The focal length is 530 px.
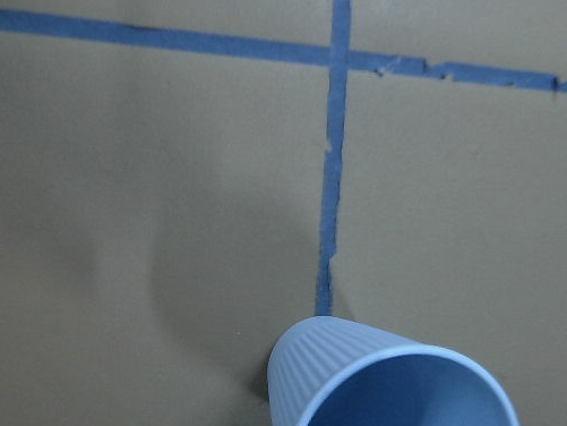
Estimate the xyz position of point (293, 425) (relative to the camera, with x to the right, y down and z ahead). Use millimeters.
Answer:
(3, 67, 167)

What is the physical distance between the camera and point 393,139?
295mm

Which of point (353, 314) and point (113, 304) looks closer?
point (113, 304)

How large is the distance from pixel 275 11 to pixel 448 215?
14.9 centimetres

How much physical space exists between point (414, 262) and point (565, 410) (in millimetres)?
140

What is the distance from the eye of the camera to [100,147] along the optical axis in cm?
26.4

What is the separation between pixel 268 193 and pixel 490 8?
171 mm

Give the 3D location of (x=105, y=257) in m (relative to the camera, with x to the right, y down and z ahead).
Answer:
(-0.089, 0.022, 0.265)

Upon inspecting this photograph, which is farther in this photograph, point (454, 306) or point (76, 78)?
point (454, 306)

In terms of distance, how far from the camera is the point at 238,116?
10.92 inches

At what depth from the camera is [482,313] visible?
30.9 cm

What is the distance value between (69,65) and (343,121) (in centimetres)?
14.2

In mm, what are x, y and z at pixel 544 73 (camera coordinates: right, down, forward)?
(157, -84, 314)

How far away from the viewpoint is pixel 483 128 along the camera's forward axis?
0.307m

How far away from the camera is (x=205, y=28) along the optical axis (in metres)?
0.273

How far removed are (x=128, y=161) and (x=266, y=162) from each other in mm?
70

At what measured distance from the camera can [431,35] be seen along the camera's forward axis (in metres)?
0.299

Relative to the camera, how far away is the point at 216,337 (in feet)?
0.908

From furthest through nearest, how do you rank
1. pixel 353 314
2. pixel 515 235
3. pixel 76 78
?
pixel 515 235 > pixel 353 314 > pixel 76 78

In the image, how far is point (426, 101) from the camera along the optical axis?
29.9cm

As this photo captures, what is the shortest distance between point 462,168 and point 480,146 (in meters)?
0.017

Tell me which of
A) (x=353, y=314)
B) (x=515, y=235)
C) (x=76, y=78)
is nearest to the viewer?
(x=76, y=78)
